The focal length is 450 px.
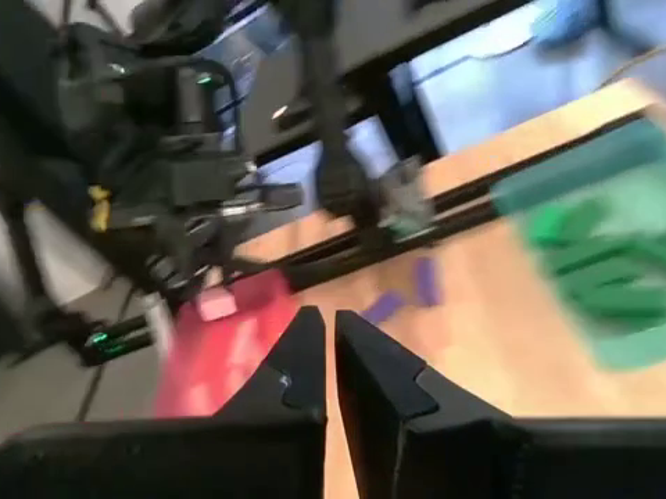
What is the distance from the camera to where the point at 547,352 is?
0.48 m

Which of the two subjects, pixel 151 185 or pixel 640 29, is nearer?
pixel 151 185

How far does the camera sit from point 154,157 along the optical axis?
1.123 feet

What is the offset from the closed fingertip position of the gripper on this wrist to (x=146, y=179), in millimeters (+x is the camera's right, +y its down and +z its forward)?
(-149, -73, 232)

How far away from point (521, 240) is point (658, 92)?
1736 millimetres

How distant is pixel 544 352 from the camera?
1.575 ft

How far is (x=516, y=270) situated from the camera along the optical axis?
563 millimetres

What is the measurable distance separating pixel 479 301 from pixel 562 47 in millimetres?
2329

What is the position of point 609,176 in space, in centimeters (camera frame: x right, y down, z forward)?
(34.1, -9.0, 58.1)

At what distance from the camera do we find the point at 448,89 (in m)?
2.62

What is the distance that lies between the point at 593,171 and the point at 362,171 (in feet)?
0.93

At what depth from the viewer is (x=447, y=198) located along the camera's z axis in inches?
27.03

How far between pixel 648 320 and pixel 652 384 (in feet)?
0.20

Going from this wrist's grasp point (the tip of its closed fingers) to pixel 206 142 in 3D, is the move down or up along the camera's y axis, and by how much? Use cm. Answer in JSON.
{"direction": "up", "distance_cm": 10.6}

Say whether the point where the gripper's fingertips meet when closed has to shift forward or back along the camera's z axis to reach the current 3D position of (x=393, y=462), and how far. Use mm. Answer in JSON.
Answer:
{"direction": "back", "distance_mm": 45}

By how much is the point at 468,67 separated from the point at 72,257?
2808mm

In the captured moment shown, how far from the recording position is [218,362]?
0.69 meters

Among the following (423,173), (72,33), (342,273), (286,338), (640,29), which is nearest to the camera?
(286,338)

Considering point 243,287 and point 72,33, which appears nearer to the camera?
point 72,33

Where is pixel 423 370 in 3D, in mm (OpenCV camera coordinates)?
(15, 20, 75)

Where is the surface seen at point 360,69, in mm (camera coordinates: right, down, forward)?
(51, -349, 877)

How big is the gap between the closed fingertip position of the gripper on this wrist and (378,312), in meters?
0.50

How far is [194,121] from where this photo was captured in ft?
1.18

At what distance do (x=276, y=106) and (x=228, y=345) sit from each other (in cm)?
67.9

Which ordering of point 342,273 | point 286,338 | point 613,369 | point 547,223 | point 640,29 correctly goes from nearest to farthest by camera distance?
1. point 286,338
2. point 613,369
3. point 547,223
4. point 342,273
5. point 640,29

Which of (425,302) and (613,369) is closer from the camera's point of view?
(613,369)

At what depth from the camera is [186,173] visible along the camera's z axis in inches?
13.25
